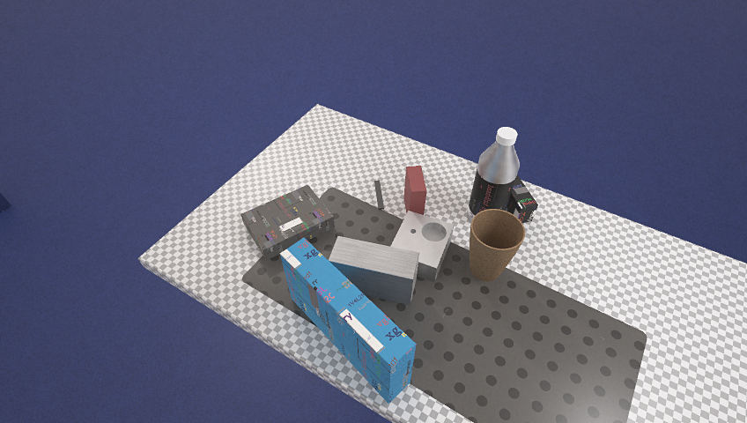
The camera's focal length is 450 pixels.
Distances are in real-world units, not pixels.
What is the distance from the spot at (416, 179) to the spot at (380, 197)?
About 10.6 centimetres.
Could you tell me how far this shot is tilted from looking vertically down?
About 42 degrees.
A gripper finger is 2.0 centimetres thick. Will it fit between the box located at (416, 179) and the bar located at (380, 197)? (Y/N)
Y.
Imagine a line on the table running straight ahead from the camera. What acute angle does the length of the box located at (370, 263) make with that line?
About 76 degrees.
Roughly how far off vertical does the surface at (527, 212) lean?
About 0 degrees.
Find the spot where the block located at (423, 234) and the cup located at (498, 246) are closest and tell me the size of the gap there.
About 3.7 centimetres.
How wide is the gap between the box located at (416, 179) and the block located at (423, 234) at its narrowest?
About 0.5 centimetres.
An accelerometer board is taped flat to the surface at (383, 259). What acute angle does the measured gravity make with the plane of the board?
About 90 degrees.
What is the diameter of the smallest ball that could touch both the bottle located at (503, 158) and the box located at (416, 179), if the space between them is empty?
About 8.3 centimetres.
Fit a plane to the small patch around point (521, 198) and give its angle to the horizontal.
About 1 degree.
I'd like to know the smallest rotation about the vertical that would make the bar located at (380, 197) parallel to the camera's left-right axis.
About 84 degrees.
